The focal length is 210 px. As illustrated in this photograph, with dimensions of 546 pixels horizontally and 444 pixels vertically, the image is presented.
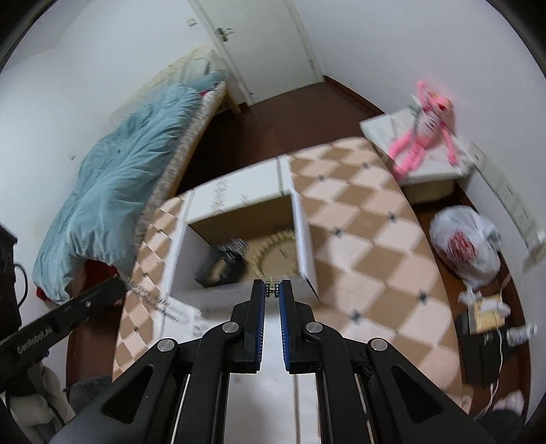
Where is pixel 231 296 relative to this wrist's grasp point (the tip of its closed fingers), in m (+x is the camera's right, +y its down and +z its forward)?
(-0.047, 0.037, 0.103)

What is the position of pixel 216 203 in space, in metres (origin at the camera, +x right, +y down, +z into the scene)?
(-0.115, -0.061, 0.431)

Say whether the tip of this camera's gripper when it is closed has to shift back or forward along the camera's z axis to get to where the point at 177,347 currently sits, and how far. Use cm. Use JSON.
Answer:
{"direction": "back", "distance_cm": 6.4}

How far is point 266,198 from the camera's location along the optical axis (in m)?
0.274

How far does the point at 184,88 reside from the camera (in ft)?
4.036

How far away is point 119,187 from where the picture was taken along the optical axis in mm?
490

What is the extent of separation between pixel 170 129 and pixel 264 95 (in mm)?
1734

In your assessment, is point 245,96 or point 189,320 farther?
point 245,96

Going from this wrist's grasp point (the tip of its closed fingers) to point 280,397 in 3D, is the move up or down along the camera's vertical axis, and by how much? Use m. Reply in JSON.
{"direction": "down", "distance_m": 0.151}

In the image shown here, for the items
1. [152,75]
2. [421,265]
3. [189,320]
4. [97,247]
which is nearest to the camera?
[421,265]

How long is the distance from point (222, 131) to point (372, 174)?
196.6cm

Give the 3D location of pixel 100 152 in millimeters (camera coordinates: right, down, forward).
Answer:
(-1614, -757, 1394)

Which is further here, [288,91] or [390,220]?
[288,91]

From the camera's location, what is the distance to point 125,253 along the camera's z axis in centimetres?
44.7

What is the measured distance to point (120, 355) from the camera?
289mm

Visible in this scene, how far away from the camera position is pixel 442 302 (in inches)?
6.82

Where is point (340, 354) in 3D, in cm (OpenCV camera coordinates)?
(2.4, 4.3, 6.3)

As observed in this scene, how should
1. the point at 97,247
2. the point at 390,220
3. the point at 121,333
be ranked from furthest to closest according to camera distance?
the point at 97,247
the point at 121,333
the point at 390,220

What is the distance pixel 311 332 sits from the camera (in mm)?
76

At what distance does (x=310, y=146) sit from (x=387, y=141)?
58.4cm

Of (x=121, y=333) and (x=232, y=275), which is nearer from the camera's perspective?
(x=232, y=275)

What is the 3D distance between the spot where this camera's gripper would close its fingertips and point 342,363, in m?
0.075

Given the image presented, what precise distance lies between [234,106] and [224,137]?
0.535 meters

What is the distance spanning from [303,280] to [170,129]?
89.2 centimetres

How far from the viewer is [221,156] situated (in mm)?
1565

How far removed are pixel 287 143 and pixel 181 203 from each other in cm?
103.6

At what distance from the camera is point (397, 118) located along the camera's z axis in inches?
28.20
